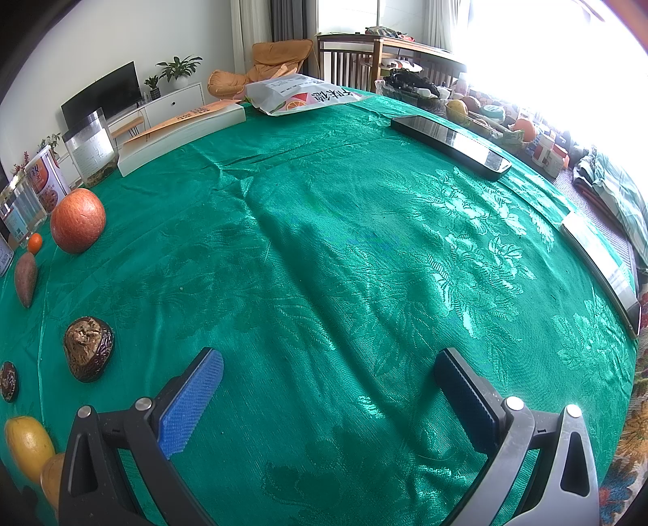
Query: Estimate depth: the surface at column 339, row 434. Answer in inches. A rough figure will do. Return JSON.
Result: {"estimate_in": 4}
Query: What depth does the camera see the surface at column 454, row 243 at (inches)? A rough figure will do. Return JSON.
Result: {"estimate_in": 6}
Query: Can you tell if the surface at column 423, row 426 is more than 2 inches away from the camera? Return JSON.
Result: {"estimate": true}
